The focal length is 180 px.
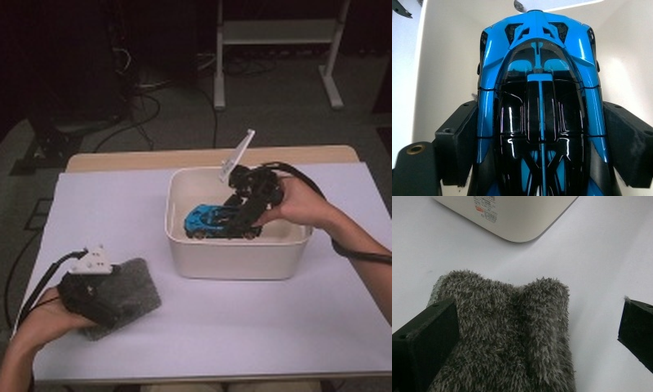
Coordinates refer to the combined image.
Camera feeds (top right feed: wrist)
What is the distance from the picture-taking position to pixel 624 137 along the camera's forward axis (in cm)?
6.7

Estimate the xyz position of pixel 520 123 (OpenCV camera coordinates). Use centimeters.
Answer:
(-0.1, 1.0, 7.1)

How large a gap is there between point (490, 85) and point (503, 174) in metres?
0.037

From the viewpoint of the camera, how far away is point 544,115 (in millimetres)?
71

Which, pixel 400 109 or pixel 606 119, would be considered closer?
pixel 606 119

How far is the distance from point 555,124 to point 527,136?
0.039 feet

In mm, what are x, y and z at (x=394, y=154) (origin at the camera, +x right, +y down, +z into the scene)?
(-180, 79, 245)

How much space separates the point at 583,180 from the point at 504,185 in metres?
0.030

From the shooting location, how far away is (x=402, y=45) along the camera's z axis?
29.1 centimetres

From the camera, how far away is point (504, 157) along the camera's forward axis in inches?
2.66

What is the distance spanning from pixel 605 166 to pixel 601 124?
0.054 feet

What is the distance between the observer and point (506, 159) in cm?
6.7

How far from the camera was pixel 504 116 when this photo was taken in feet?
0.239

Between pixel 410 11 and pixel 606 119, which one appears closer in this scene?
pixel 606 119

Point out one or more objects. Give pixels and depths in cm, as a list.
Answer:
- blue toy car [539, 101]: 7.2 cm

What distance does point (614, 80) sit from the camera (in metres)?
0.223

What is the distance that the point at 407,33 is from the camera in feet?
0.967

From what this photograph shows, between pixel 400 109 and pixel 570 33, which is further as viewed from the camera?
pixel 400 109
